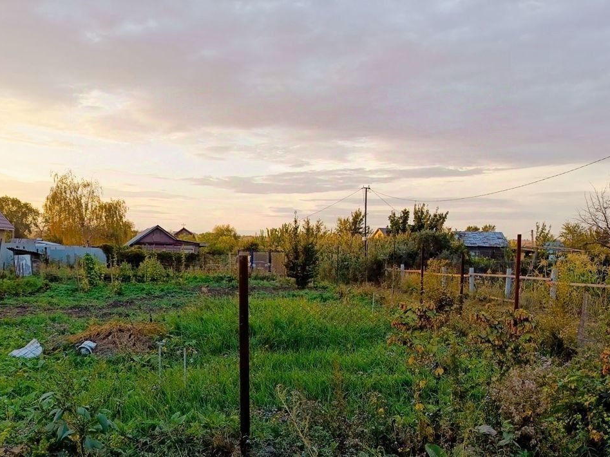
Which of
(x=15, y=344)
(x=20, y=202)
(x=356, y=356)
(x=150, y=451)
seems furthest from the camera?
(x=20, y=202)

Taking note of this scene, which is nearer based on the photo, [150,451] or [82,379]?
[150,451]

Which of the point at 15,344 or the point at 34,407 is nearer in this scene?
the point at 34,407

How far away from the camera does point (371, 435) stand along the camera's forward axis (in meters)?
3.18

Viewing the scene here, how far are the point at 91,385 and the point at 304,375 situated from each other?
2.15 meters

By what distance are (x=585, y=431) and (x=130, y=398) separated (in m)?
3.55

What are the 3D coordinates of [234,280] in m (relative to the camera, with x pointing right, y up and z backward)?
(-2.88, -2.13, -18.96)

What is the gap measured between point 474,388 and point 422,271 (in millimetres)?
6515

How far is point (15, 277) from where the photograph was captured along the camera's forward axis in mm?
16004

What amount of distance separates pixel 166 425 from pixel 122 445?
1.20 feet

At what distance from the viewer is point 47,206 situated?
117 feet

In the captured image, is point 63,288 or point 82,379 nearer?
point 82,379

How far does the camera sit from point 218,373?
191 inches

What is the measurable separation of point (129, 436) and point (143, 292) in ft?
40.5

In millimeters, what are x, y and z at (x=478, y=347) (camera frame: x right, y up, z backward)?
(1569, -1084, -4289)

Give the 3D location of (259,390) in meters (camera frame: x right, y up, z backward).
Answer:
(-0.43, -1.53, -4.42)

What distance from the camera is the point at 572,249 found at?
42.2ft

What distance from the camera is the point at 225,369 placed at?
4.97 m

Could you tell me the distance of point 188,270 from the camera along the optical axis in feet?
75.3

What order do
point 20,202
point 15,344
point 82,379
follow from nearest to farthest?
1. point 82,379
2. point 15,344
3. point 20,202

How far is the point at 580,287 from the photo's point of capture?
9.39 meters

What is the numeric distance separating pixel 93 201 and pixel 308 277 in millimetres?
26201

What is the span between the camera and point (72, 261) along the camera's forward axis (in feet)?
80.1
